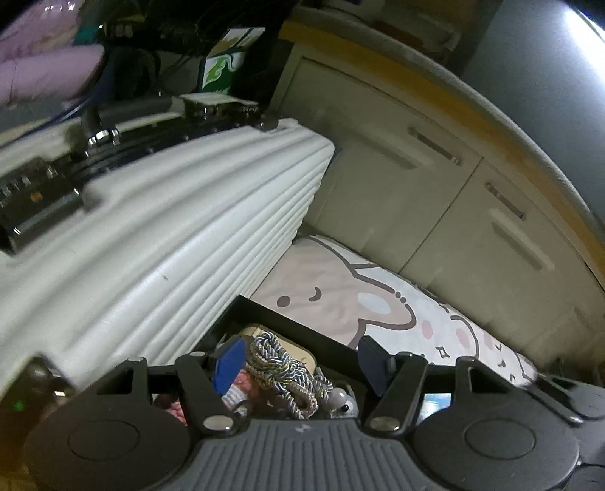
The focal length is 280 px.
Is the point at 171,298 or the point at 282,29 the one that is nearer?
the point at 171,298

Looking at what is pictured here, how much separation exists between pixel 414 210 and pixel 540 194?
0.817ft

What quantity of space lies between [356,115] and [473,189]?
0.240m

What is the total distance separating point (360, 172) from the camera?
0.469 meters

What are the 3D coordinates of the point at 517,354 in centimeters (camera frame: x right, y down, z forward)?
(54.4, 20.9, 54.4)

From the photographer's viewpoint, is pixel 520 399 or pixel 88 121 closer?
pixel 520 399

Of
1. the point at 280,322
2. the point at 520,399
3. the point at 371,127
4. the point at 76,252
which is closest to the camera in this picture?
the point at 520,399

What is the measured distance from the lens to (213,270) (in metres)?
0.179

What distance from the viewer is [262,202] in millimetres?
209

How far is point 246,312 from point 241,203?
0.142 metres

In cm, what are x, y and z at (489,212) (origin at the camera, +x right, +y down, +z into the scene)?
(33.7, -10.8, 42.5)

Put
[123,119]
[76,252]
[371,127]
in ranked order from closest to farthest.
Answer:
1. [76,252]
2. [123,119]
3. [371,127]

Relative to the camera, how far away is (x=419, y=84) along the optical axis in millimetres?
327

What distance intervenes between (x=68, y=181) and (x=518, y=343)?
838 mm

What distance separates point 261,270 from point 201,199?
21.1 cm

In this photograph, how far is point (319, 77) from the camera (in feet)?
1.271

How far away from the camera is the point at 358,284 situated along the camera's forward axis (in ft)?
1.567

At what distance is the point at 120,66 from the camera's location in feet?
1.080

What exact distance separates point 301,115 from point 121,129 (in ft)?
1.093

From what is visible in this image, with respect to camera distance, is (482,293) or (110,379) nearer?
(110,379)

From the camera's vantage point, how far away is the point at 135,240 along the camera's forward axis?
0.120 m

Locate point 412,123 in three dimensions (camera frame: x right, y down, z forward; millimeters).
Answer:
(176, -241, 389)

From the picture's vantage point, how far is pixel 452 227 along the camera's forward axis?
1.532ft
